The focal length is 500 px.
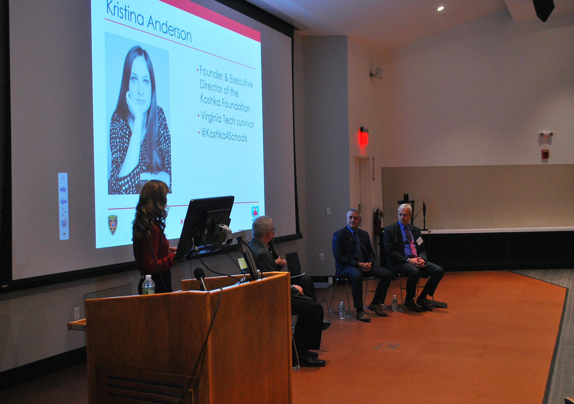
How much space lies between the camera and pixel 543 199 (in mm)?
9492

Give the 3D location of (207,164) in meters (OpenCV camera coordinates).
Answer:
(-0.84, -0.39, 5.26)

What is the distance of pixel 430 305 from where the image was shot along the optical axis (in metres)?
6.09

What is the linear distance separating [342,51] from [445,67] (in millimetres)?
2676

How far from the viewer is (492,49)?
9453 millimetres

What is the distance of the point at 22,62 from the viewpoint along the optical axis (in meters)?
3.51

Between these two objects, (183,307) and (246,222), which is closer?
(183,307)

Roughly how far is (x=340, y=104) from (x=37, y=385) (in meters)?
5.86

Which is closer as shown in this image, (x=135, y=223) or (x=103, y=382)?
(x=103, y=382)

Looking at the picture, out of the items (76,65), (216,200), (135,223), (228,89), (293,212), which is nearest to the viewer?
(216,200)

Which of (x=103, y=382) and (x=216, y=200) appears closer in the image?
(x=103, y=382)

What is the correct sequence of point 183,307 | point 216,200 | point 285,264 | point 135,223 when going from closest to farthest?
point 183,307, point 216,200, point 135,223, point 285,264

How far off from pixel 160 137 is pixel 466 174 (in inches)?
265

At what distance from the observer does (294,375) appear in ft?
12.5

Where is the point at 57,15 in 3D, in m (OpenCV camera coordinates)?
(-1.73, -1.40, 3.76)

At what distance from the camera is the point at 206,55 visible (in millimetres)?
5277

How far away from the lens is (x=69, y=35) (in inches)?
152

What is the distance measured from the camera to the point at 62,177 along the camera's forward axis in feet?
12.4

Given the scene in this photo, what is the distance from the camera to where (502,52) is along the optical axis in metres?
9.43

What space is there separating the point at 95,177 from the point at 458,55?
7762 millimetres

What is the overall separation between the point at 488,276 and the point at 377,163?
278 centimetres

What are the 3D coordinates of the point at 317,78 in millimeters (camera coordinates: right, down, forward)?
(489, -1998, 8070)

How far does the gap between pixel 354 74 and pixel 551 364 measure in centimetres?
565
